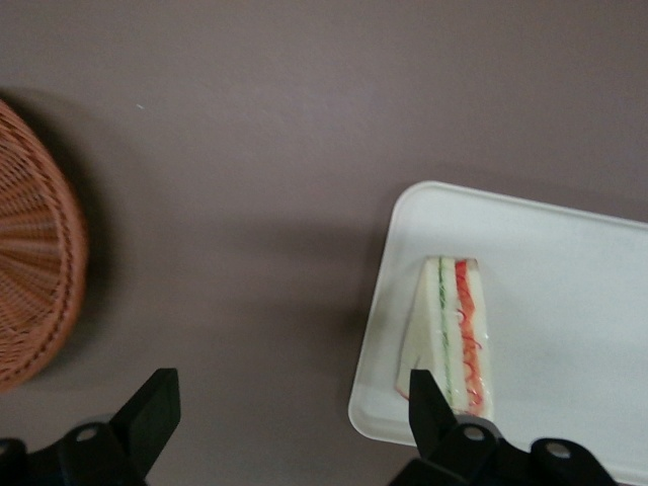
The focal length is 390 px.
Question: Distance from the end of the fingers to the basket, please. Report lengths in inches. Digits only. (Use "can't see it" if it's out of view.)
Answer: 13.0

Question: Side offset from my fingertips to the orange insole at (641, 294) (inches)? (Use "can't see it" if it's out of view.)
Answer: can't see it

